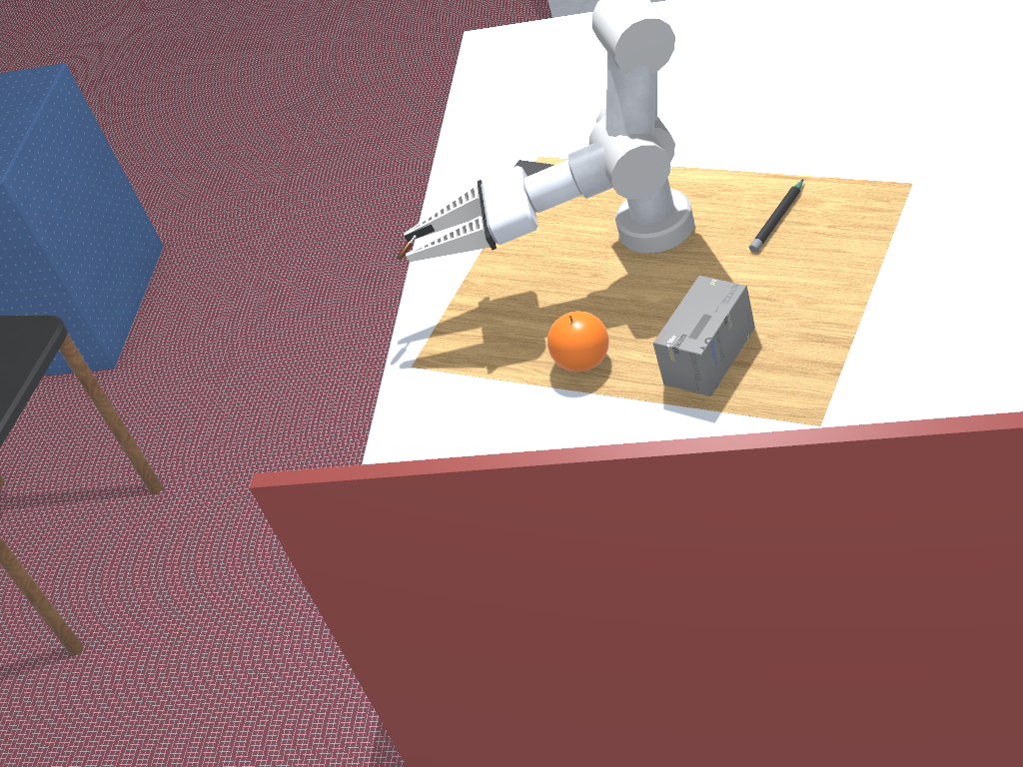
Prompt: I need the width of the box at (x=704, y=336).
[A] 0.09 m
[B] 0.05 m
Response: A

Prompt: In the real world, how long is the box at (x=704, y=336)?
[A] 0.15 m
[B] 0.07 m
[C] 0.31 m
[D] 0.67 m
Response: A

Prompt: The marker at (x=775, y=217) is how far from the camera?
[A] 3.34 m
[B] 1.24 m
[C] 0.76 m
[D] 2.04 m
Response: D

